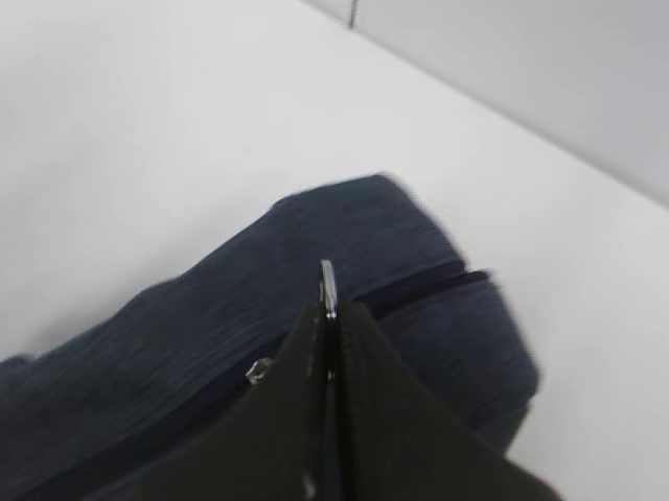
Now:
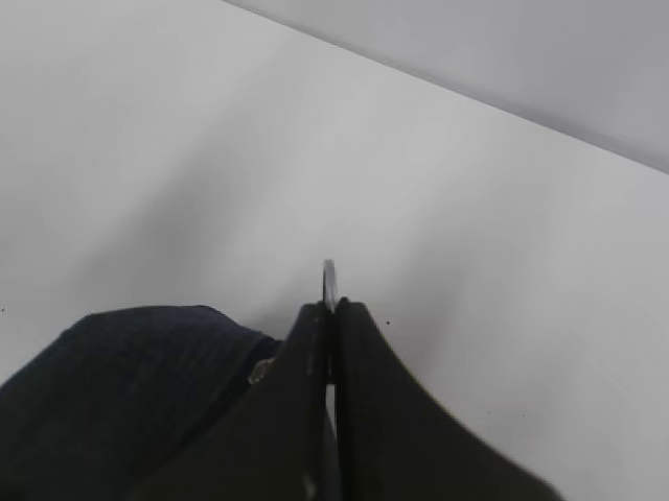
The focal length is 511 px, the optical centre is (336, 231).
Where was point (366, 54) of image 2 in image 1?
[482, 94]
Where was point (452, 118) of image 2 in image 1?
[554, 158]
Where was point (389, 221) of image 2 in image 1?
[494, 232]
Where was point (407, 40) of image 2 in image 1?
[525, 87]
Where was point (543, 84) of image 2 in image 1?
[641, 141]
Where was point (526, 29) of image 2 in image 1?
[637, 93]
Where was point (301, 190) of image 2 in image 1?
[420, 194]
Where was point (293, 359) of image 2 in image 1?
on the gripper
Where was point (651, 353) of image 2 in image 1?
out of view
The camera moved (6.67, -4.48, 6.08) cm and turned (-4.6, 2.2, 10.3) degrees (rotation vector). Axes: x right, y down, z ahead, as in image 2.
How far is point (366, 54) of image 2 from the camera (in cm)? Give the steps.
Match in image 1: (482, 94)
Lens distortion: small
Without the rotation = (482, 94) rotated by (4.6, -2.2, -10.3) degrees = (434, 28)
Parallax in x = 434 - 366 = 68 px
Pixels from centre = 434 - 336 = 98 px
Depth = (focal length * move right - pixels from centre * move ahead) / parallax = (511 * 6.67 - 98 * 6.08) / 68 = (3408.37 - 595.84) / 68 = 2812.53 / 68 = 41.4 cm
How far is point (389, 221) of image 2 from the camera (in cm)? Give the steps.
Match in image 1: (494, 232)
Lens distortion: small
Without the rotation = (494, 232) rotated by (4.6, -2.2, -10.3) degrees = (468, 165)
Parallax in x = 468 - 389 = 79 px
Pixels from centre = 468 - 336 = 132 px
Depth = (focal length * move right - pixels from centre * move ahead) / parallax = (511 * 6.67 - 132 * 6.08) / 79 = (3408.37 - 802.56) / 79 = 2605.81 / 79 = 33.0 cm
